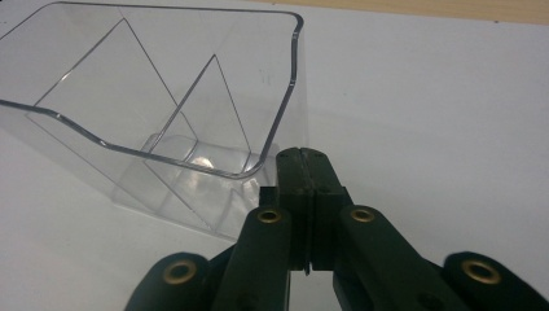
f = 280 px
[request] camera to point (82,230) longer than camera to point (526,217)?
[reply] Yep
[request] camera to point (298,201) longer than camera to point (64,202)?
[reply] Nope
[request] camera to point (297,200) longer than camera to point (469,83)?
[reply] Nope
[request] How far off is point (439,40) from whoever took this picture (m)?
[reply] 0.230 metres
